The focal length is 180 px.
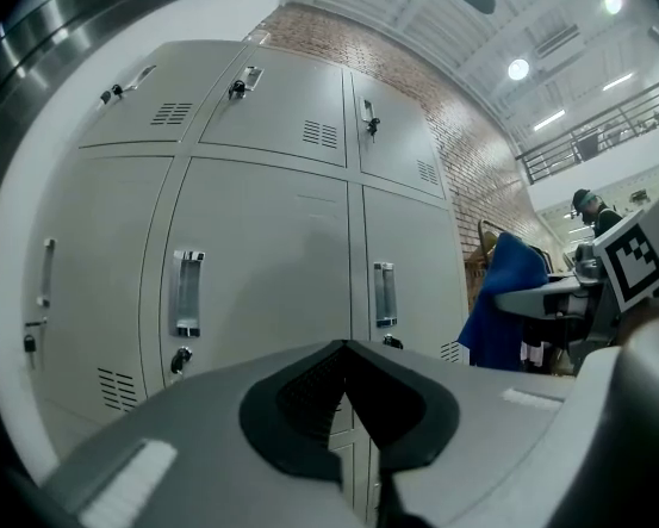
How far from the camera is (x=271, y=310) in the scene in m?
0.232

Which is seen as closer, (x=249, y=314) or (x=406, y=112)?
(x=249, y=314)

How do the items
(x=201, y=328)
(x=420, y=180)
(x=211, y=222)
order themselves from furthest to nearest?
1. (x=420, y=180)
2. (x=211, y=222)
3. (x=201, y=328)

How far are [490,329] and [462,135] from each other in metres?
2.917

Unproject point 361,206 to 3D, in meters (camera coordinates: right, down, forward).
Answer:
(0.056, -0.102, 0.305)

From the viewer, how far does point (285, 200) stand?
262mm

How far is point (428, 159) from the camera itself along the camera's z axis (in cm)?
41.5

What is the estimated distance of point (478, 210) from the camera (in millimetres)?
1481

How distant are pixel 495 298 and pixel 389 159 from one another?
0.348m

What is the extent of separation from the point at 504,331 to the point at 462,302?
0.241 metres

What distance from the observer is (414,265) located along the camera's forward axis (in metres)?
0.323

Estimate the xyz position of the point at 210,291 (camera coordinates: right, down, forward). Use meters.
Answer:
(-0.153, 0.036, 0.211)

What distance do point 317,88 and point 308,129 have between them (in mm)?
165

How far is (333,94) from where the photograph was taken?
34.0cm

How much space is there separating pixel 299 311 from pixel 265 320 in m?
0.047

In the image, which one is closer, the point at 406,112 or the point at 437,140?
the point at 406,112

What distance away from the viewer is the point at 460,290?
36.0cm

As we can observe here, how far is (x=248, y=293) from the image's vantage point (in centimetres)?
22.6

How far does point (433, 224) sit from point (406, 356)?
37.3 centimetres

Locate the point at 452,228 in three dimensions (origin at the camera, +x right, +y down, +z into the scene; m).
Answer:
(0.311, -0.090, 0.392)

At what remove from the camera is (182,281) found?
200mm

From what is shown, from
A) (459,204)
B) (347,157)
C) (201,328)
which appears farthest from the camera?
(459,204)

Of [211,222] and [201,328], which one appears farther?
[211,222]
